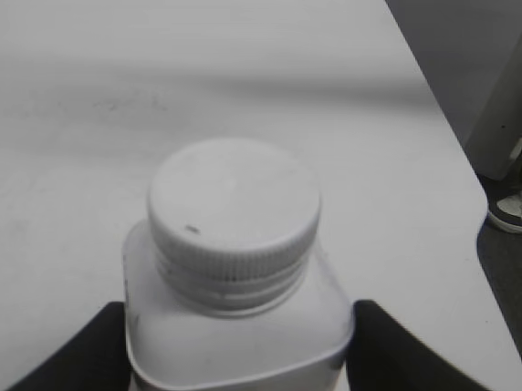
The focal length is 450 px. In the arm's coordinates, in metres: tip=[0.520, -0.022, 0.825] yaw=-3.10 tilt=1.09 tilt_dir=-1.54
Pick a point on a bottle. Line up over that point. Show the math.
Bottle: at (235, 364)
Where the gripper would land: (240, 336)
Gap right in the image ≈ -0.002 m
Gap up in the image ≈ -0.014 m
Image right, in the arm's axes = (cos(yaw), sin(yaw)) = (cos(-3.10), sin(-3.10)) = (-0.999, -0.042)
Image up, in the arm's axes = (-sin(yaw), cos(yaw)) = (0.042, -0.999)
Move = gap right × image right + gap up × image up = -0.002 × (-0.999, -0.042) + (-0.014) × (0.042, -0.999) = (0.001, 0.014) m
New position = tip + move = (0.520, -0.022) + (0.001, 0.014) = (0.521, -0.008) m
Length of the move = √(0.001² + 0.014²) = 0.014 m
Already lined up (within 0.02 m)? 0.014 < 0.02, so yes
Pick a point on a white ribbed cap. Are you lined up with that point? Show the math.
White ribbed cap: at (234, 220)
Where the gripper would land: (240, 336)
Gap right in the image ≈ -0.003 m
Gap up in the image ≈ 0.007 m
Image right, in the arm's axes = (cos(yaw), sin(yaw)) = (cos(-3.10), sin(-3.10)) = (-0.999, -0.042)
Image up, in the arm's axes = (-sin(yaw), cos(yaw)) = (0.042, -0.999)
Move = gap right × image right + gap up × image up = -0.003 × (-0.999, -0.042) + 0.007 × (0.042, -0.999) = (0.003, -0.007) m
New position = tip + move = (0.520, -0.022) + (0.003, -0.007) = (0.523, -0.029) m
Length of the move = √(0.003² + (-0.007)²) = 0.008 m
Lined up (within 0.02 m)? 0.008 < 0.02, so yes
